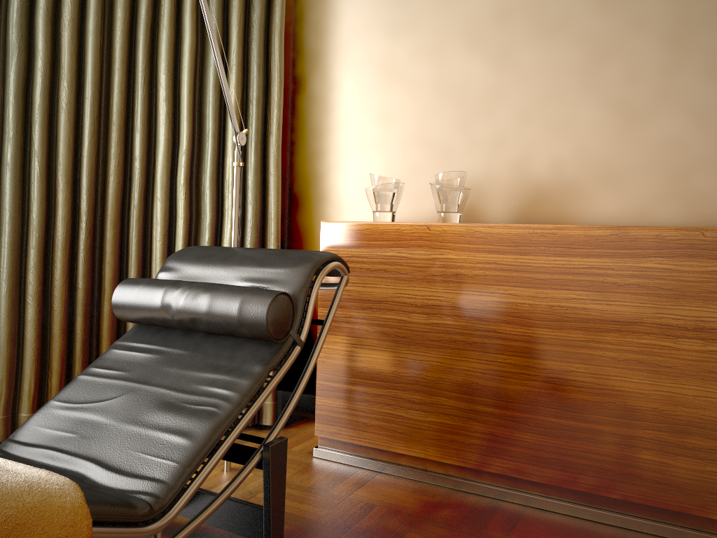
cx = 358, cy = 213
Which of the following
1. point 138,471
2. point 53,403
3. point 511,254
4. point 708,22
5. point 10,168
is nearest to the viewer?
point 138,471

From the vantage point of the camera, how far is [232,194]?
2.67 m

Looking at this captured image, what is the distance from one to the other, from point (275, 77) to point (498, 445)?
1756 millimetres

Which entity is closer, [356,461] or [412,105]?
[356,461]

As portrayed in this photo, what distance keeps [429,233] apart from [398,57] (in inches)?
37.4

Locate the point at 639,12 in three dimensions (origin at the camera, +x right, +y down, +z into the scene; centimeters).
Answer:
(103, -73, 227)

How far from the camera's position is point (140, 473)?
130 centimetres

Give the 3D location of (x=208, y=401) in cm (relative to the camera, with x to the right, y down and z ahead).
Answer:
(-36, 44, 146)

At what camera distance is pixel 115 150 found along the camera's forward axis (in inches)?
101

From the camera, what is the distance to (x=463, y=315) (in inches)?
81.9

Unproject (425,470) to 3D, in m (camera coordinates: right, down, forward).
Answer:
(0.23, 0.89, 2.15)

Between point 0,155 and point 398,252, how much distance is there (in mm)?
1633

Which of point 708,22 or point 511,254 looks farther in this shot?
point 708,22

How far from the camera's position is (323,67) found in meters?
2.90

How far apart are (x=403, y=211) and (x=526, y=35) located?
87 centimetres

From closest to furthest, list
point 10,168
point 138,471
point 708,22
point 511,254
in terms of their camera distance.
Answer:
1. point 138,471
2. point 511,254
3. point 708,22
4. point 10,168

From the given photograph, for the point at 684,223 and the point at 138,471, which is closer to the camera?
the point at 138,471

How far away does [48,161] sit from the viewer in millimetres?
2497

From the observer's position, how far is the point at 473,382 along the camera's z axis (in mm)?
2056

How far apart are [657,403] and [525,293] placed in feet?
1.58

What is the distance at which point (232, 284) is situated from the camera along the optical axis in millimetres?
1778

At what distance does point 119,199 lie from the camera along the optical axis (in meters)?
2.59

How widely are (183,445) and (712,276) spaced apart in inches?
58.0
